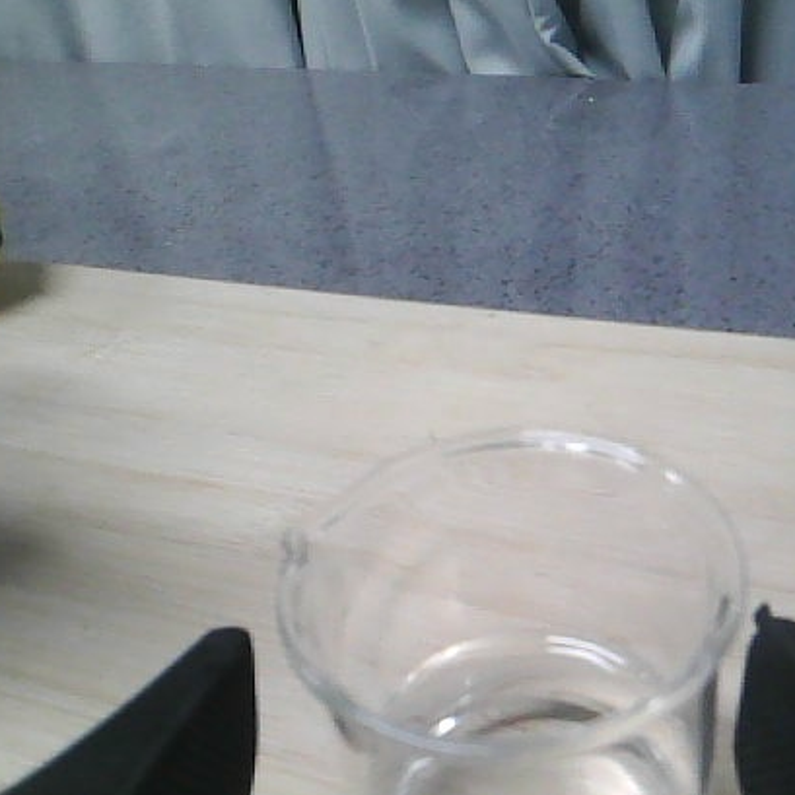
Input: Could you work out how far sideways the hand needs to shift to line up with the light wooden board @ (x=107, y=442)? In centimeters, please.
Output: left 10 centimeters
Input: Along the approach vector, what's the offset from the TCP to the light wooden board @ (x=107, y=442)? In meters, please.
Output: 0.12 meters
